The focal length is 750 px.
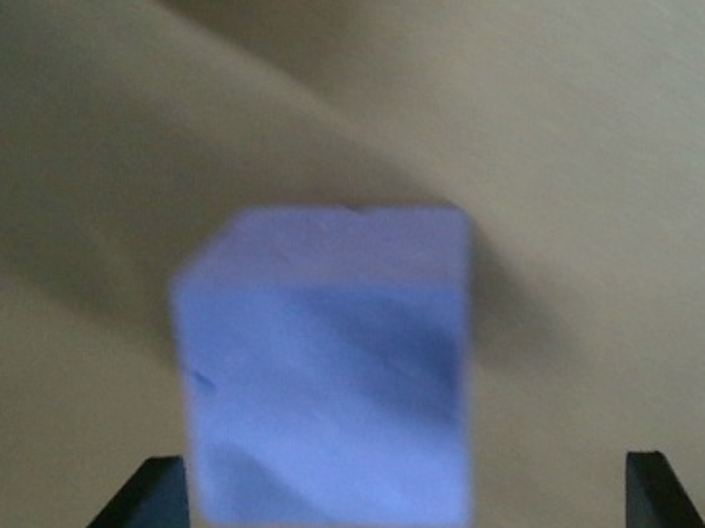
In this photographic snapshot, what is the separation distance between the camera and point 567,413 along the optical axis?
222 millimetres

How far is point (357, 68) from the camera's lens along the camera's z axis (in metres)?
0.20

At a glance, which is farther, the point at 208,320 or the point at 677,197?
the point at 677,197

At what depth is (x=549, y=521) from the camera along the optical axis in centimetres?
23.5

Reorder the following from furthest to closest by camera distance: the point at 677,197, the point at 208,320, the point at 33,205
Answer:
the point at 33,205 → the point at 677,197 → the point at 208,320

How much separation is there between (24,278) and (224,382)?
9.6 centimetres

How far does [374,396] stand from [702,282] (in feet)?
0.34

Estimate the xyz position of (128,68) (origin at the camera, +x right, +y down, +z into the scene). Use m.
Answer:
(-0.059, -0.052, 0.204)

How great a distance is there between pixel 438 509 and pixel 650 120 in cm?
11.2

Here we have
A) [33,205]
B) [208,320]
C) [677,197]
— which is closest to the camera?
[208,320]

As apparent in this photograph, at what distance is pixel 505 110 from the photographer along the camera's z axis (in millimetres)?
193

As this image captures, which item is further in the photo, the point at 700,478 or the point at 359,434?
the point at 700,478

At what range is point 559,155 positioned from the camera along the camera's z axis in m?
0.20

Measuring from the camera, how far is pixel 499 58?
0.19 m

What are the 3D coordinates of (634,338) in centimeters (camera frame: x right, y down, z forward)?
(8.2, 2.2, 21.1)

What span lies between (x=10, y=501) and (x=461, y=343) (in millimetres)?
174

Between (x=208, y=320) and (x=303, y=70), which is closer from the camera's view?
(x=208, y=320)

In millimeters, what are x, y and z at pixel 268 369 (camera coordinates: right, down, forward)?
(-17, 21, 161)

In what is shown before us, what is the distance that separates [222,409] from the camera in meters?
0.17

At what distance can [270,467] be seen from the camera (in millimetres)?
168

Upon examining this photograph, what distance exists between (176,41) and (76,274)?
7.4 centimetres

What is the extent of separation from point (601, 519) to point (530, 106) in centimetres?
13.2

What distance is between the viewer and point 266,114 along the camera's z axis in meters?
0.20
